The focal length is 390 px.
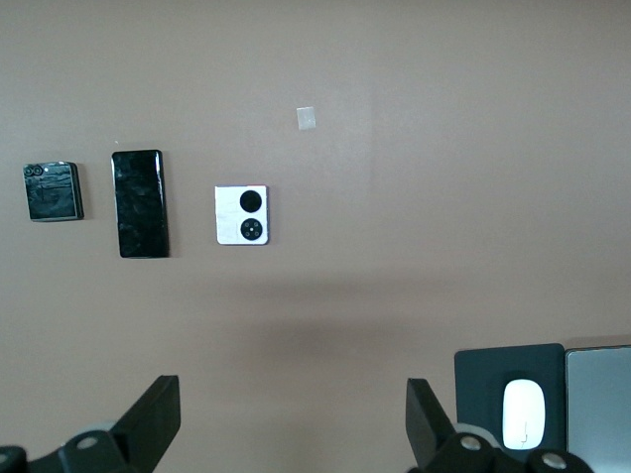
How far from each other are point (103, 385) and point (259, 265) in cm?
32.0

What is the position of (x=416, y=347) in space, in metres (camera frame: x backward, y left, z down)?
(-0.572, -0.151, 0.167)

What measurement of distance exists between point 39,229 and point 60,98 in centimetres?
19.7

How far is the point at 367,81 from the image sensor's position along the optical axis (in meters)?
0.53

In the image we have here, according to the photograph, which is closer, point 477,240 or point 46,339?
point 477,240

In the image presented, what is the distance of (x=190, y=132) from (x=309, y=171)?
0.18 m

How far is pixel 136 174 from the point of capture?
1.839 feet

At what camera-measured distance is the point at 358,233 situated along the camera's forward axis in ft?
1.83

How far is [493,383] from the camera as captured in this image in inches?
22.52

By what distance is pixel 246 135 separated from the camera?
0.55 m

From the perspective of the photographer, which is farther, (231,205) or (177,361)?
(177,361)

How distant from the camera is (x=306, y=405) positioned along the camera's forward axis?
1.939 ft

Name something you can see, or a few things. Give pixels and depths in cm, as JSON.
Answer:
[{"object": "long black slab", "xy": [140, 203], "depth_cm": 56.5}, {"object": "white mouse", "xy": [524, 413], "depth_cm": 56.1}]

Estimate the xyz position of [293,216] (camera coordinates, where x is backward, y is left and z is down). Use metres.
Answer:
(-0.560, 0.032, -0.029)

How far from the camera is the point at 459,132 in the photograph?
53.4 cm

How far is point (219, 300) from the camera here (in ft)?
1.90

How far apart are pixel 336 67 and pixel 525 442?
0.62 metres
